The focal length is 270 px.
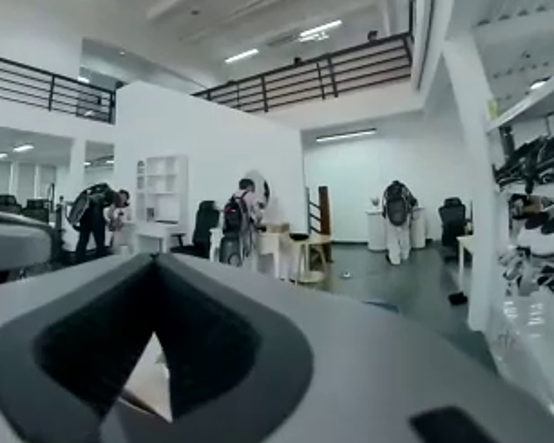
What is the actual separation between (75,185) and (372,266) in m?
5.45

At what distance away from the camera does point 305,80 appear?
5.13 m

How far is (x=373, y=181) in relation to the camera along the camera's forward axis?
5883 mm

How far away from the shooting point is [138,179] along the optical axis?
4690mm

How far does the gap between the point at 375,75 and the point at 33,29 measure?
6.73 m

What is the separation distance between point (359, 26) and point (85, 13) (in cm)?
756.7

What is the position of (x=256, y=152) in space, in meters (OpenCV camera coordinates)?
(-0.268, -0.971, 3.943)

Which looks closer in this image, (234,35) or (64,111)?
(64,111)

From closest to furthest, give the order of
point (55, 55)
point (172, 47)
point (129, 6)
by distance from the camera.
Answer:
point (55, 55)
point (129, 6)
point (172, 47)

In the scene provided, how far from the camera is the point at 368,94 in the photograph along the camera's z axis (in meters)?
4.77

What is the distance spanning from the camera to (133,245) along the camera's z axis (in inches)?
179.47

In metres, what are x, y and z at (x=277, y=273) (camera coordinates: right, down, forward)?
(0.022, 0.633, 3.575)

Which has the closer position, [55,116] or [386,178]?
[55,116]

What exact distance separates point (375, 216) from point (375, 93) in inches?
90.89

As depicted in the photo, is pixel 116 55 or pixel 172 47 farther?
pixel 172 47

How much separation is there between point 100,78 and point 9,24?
8.931ft

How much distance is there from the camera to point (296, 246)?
3.53 m

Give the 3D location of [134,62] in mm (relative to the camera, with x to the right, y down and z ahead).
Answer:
(-3435, -3981, 5431)

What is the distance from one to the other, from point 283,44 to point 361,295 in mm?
6909

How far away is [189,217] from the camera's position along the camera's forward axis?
4412mm

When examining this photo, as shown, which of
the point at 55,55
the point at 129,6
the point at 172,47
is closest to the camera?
the point at 55,55

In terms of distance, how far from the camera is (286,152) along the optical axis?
12.514 feet

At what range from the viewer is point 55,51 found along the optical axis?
3.35 metres
